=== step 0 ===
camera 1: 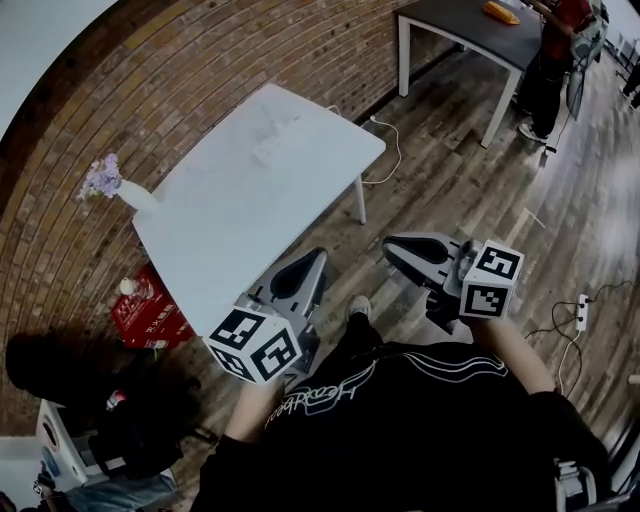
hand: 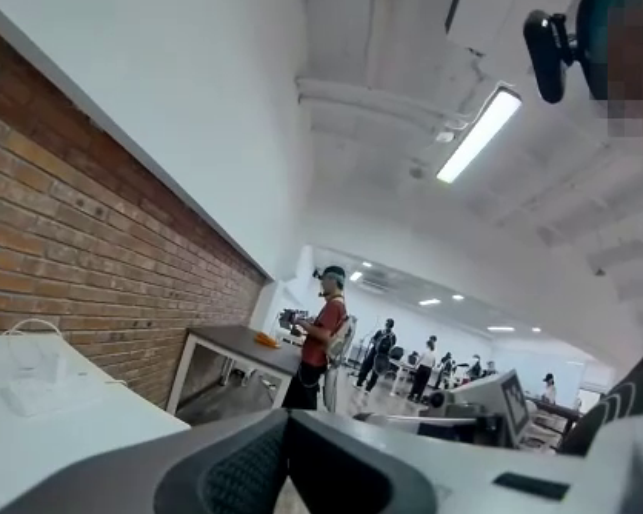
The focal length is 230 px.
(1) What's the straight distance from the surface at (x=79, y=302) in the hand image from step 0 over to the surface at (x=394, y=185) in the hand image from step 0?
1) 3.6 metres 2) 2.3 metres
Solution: 1) 3.6 metres
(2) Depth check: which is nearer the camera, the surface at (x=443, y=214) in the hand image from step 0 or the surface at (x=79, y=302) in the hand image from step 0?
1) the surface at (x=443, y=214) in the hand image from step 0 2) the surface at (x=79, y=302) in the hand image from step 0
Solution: 2) the surface at (x=79, y=302) in the hand image from step 0
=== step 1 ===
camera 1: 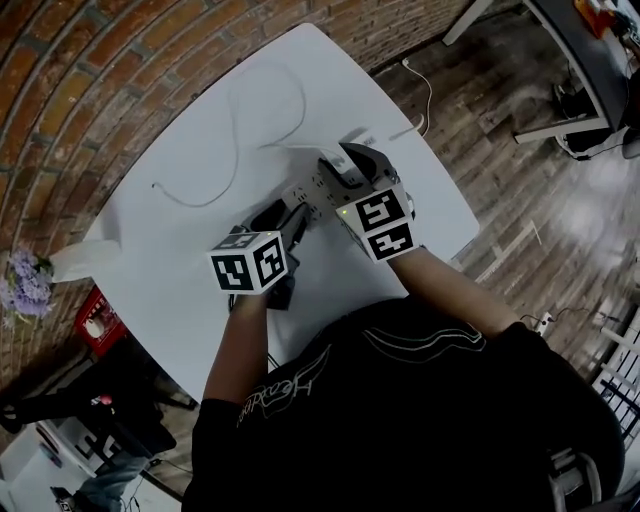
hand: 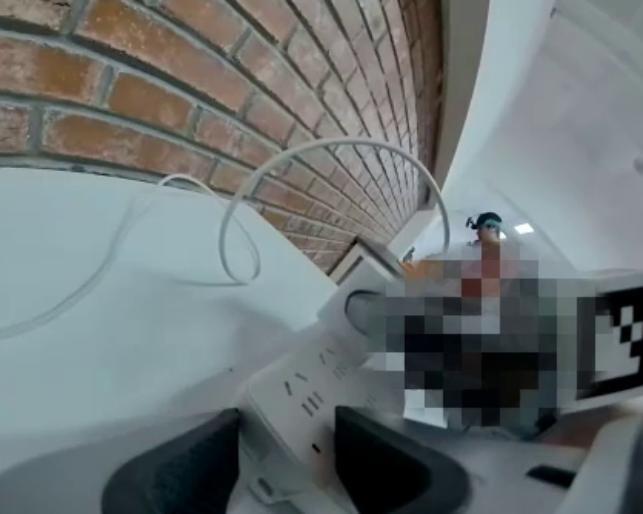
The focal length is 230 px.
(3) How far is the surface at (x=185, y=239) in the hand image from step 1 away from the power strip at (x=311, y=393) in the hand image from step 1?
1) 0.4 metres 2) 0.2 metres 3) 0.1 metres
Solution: 2) 0.2 metres
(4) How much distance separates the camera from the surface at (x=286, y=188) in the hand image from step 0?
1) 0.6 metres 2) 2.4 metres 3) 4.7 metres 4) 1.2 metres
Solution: 2) 2.4 metres
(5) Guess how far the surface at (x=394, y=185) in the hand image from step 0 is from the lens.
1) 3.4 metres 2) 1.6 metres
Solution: 1) 3.4 metres
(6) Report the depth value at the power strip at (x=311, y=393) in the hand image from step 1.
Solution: 0.1 metres
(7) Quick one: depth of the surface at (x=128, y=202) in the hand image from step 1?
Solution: 0.2 metres
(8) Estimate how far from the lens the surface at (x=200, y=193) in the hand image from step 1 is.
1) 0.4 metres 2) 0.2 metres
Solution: 1) 0.4 metres
